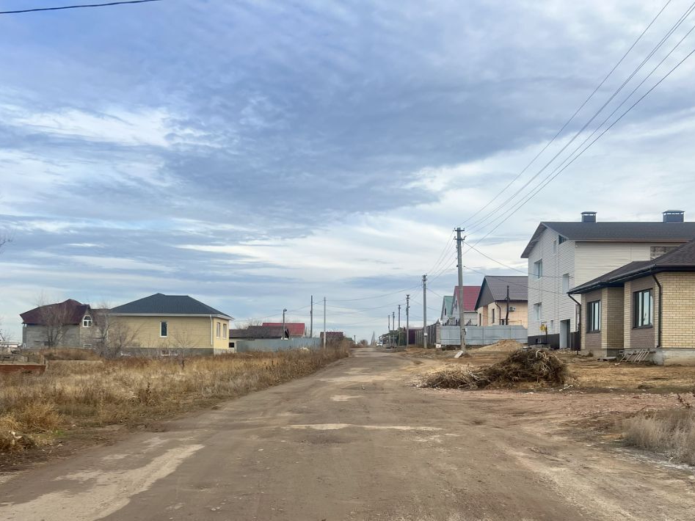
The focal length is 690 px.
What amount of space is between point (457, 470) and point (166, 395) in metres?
11.8

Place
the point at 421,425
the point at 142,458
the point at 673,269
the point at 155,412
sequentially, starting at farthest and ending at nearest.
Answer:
the point at 673,269 → the point at 155,412 → the point at 421,425 → the point at 142,458

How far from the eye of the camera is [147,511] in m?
6.12

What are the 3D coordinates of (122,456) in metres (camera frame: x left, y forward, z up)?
(3.04, 9.27, -2.64)

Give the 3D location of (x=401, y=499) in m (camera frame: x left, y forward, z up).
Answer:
(-0.50, 6.49, -2.25)

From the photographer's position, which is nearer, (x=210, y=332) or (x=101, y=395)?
(x=101, y=395)

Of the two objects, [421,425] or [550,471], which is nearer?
[550,471]

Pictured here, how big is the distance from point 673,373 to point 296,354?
21734 mm

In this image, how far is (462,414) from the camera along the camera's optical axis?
1407 cm

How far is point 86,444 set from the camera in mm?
10580

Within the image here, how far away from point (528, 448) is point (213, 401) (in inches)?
385

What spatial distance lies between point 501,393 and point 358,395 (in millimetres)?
4044

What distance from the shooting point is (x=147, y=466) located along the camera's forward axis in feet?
27.5

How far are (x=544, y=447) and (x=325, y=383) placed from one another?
14798 mm

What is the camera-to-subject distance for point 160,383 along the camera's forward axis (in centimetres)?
2067

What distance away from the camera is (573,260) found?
40025mm

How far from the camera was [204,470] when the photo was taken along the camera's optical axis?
805cm

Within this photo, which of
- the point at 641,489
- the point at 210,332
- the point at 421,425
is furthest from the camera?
the point at 210,332

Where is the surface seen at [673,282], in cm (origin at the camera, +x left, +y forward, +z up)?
(-1197, 2545, -80)

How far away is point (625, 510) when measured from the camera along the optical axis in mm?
6153

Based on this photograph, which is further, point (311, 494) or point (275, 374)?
point (275, 374)

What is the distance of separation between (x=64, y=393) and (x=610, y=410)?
12133mm

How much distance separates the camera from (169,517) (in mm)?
5877
